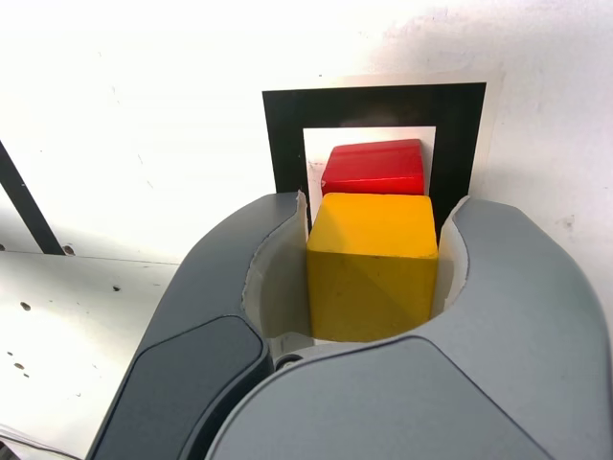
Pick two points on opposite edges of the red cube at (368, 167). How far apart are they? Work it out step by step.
Real size ≈ 4.1 cm
Edge pixels: (325, 167), (423, 167)
Size in pixels = 423 - 325 = 98 px
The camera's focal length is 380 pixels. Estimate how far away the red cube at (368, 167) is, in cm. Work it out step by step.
Distance = focal length * real size / size in pixels = 380 * 4.1 / 98 = 15.9 cm
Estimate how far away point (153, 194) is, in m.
0.223
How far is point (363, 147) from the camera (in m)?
0.174
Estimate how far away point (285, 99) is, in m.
0.174
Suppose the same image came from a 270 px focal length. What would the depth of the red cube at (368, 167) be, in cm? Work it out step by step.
Distance = focal length * real size / size in pixels = 270 * 4.1 / 98 = 11.3 cm
